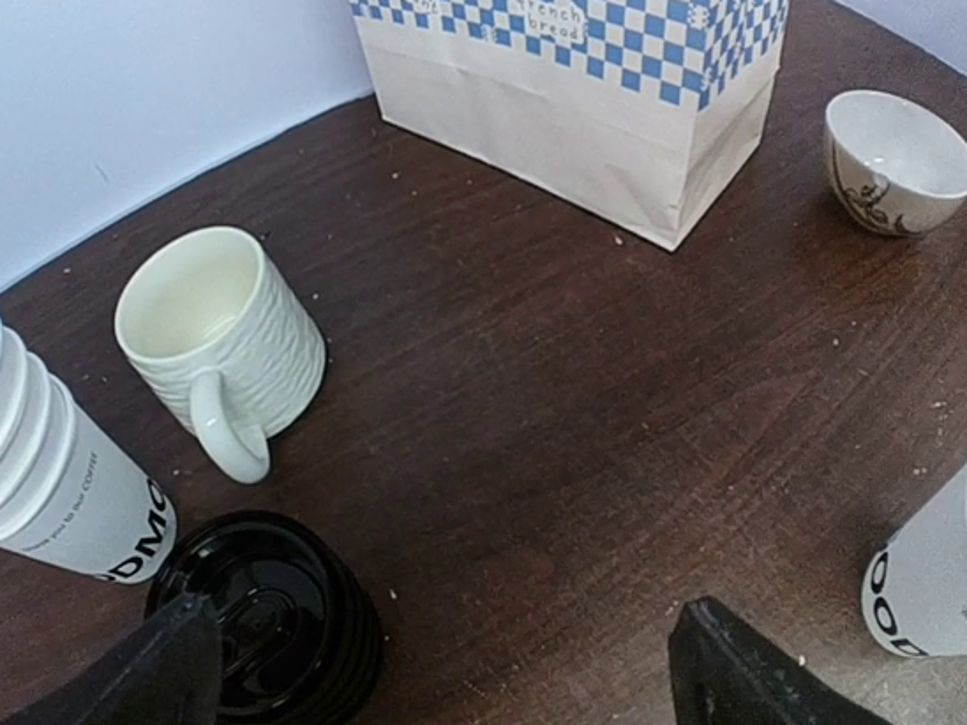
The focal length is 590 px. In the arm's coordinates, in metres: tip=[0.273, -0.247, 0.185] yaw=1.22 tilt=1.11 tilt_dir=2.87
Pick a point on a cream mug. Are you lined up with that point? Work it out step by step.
Cream mug: pixel (223, 339)
Where the gripper would land, going straight down: (507, 694)
Gap right in the picture ≈ -0.122 m
Gap up in the picture ≈ 0.145 m
Picture right, in the arm's axes = (cos(yaw), sin(yaw)) = (cos(1.22), sin(1.22)) = (0.344, 0.939)
Picture up, in the arm's axes = (-sin(yaw), cos(yaw)) = (-0.939, 0.344)
Move = gap right × picture right + gap up × picture up = -0.122 × (0.344, 0.939) + 0.145 × (-0.939, 0.344) = (-0.178, -0.065) m
Target = tip + move = (0.273, -0.247) + (-0.178, -0.065) = (0.095, -0.312) m
Distance to move = √((-0.178)² + (-0.065)²) = 0.189 m
Lined up (within 0.02 m)? 0.189 ≥ 0.02, so no
